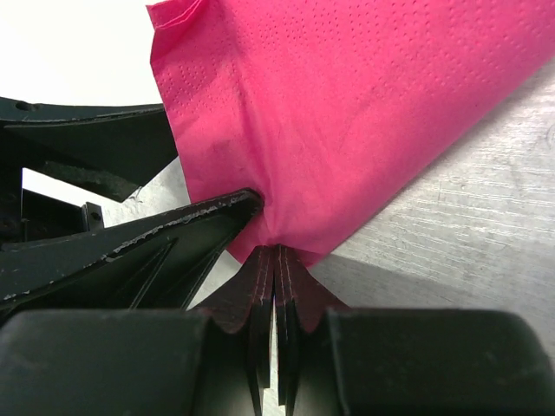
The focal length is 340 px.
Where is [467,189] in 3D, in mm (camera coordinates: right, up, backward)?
(57, 5, -101)

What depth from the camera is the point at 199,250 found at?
137 millimetres

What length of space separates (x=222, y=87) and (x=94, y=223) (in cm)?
11.1

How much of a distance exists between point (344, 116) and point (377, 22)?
0.090ft

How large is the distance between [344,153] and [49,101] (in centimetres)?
37.8

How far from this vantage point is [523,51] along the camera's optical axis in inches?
3.22

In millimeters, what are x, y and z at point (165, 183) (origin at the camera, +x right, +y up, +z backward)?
(-72, 15, -223)

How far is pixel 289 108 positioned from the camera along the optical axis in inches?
4.69

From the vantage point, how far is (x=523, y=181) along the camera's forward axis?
9.1 centimetres

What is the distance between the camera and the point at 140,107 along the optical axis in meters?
0.16

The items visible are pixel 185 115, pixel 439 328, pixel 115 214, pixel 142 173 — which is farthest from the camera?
pixel 115 214

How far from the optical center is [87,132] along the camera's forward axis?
15.4cm

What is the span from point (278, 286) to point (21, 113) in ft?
0.44

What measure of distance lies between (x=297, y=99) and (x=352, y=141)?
24 millimetres

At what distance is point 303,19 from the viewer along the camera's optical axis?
10.7 centimetres

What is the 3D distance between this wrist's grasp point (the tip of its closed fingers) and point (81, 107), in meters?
0.11

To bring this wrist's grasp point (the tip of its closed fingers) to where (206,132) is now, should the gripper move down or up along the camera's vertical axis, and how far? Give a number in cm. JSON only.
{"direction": "up", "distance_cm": 4.8}

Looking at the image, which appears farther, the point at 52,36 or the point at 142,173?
the point at 52,36

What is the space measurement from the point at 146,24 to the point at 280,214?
158mm

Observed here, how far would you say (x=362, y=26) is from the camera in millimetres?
97

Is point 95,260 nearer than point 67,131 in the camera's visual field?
Yes

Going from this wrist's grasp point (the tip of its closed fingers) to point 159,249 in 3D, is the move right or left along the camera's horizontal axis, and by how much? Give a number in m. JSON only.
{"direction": "left", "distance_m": 0.040}

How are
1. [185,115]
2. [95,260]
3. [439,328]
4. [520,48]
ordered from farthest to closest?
1. [185,115]
2. [95,260]
3. [520,48]
4. [439,328]

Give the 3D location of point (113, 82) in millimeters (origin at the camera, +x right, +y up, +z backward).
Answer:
(-121, 92, -251)

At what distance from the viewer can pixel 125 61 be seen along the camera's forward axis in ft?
0.77

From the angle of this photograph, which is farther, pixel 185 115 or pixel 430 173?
pixel 185 115

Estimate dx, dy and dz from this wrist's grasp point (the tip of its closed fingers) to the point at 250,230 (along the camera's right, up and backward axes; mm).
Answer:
(-8, 8, -1)
